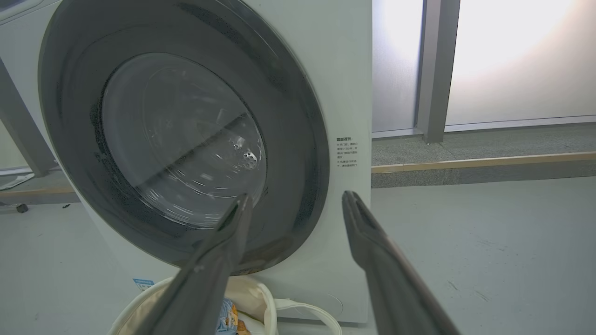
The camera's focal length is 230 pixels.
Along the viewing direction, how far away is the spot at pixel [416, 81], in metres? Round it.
1.22 metres or so.
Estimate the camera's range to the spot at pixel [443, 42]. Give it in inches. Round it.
Approximately 40 inches.
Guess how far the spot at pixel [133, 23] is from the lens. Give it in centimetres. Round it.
The spot at pixel [133, 23] sits about 28 centimetres away.
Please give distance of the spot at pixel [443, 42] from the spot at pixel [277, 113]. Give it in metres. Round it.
About 1.11 metres, straight-line.
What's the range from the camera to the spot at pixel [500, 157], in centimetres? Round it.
Estimated at 96 centimetres.
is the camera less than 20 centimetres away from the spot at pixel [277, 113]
No
